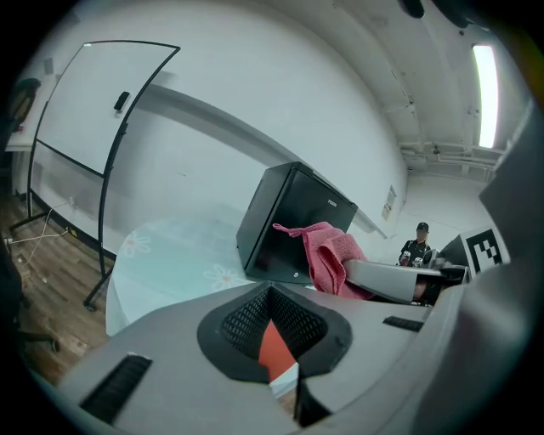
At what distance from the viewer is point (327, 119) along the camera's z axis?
912mm

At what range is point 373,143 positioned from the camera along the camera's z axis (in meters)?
1.206

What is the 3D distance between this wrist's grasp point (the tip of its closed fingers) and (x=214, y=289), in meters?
0.344

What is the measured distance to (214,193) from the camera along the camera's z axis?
90.2 cm

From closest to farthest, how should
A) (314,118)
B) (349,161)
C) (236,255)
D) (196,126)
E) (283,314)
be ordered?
1. (283,314)
2. (236,255)
3. (196,126)
4. (314,118)
5. (349,161)

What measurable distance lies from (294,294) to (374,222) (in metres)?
2.180

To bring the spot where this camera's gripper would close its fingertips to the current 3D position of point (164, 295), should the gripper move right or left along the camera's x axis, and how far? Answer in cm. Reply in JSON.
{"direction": "left", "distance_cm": 27.3}

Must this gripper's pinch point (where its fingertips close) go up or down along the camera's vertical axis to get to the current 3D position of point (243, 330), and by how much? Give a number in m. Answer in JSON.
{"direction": "down", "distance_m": 0.018}

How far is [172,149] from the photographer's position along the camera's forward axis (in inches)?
27.81

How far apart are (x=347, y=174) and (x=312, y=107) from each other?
0.716m

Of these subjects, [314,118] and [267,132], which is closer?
[267,132]

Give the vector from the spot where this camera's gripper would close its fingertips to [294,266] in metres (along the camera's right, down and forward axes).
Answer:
(0.088, 0.151, 0.396)

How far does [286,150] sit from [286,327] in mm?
1017

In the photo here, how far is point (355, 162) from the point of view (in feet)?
3.817

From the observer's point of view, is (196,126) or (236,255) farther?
(196,126)

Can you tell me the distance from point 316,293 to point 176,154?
107.6cm

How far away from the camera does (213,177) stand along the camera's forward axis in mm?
871

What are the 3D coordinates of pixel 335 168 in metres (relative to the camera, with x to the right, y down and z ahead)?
(0.597, -0.455, 1.082)

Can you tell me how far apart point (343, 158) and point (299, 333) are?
1.393m

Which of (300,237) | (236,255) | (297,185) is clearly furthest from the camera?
(236,255)

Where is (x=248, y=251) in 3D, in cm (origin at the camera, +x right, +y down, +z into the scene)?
(-9.1, 13.9, 49.9)

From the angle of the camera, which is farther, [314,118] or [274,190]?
[314,118]

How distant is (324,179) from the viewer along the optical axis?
1.086 m

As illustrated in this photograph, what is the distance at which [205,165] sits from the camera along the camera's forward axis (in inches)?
32.53

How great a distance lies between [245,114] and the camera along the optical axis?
2.293 ft

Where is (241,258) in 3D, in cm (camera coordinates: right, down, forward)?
(-13.1, 18.5, 54.7)
